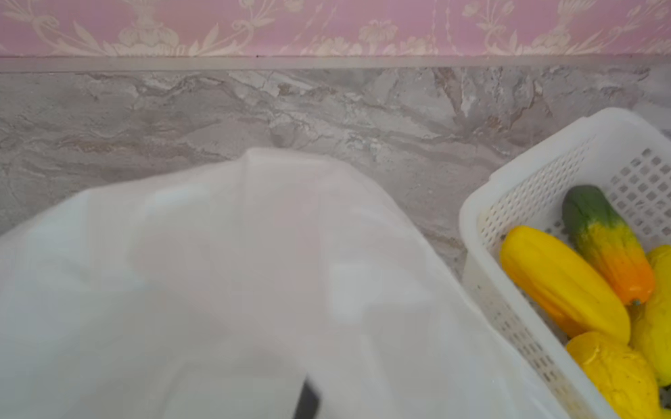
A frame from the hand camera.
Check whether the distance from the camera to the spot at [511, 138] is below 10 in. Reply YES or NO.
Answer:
NO.
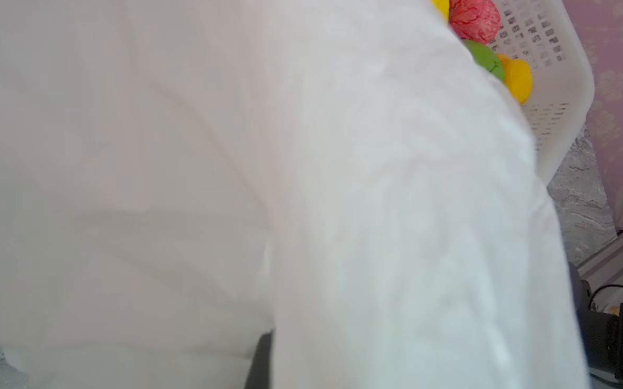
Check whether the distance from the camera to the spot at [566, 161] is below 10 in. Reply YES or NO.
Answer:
NO.
